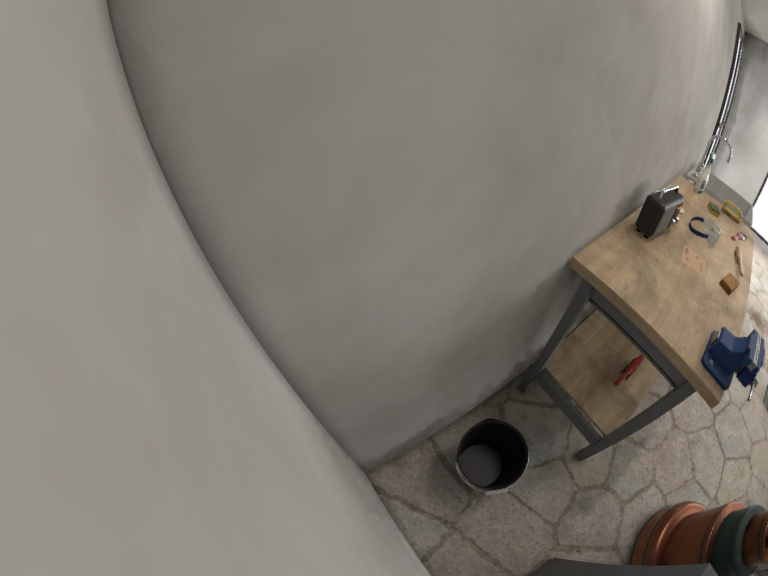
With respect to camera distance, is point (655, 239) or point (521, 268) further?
point (655, 239)

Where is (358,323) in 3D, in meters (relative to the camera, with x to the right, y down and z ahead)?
(-0.039, 0.054, 0.469)

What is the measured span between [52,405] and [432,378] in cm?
81.1

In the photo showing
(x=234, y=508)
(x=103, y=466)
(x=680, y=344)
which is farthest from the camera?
(x=680, y=344)

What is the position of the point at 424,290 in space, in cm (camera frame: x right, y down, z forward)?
(6.6, 0.4, 50.3)

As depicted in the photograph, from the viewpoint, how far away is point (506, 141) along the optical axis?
1.233 ft

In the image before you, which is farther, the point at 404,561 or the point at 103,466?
the point at 404,561

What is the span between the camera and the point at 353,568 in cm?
17.8

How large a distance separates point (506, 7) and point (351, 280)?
15.58 inches

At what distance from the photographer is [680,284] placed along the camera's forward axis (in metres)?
0.680

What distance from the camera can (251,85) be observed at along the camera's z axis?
0.196m

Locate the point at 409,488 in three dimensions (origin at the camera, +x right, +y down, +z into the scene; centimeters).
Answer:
(11.0, 86.7, 115.6)

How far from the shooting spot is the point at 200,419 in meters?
0.114

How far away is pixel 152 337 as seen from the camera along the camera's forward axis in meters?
0.104

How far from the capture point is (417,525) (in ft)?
3.406

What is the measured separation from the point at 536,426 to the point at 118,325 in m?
1.595

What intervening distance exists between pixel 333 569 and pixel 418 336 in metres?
0.472

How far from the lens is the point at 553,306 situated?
1009mm

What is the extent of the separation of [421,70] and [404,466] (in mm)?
1399

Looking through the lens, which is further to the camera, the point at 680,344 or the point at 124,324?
the point at 680,344

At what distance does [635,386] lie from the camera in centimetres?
108.4

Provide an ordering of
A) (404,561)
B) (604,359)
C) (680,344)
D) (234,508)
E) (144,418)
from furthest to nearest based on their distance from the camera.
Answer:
(604,359)
(680,344)
(404,561)
(234,508)
(144,418)

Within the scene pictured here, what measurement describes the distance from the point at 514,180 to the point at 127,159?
480 millimetres
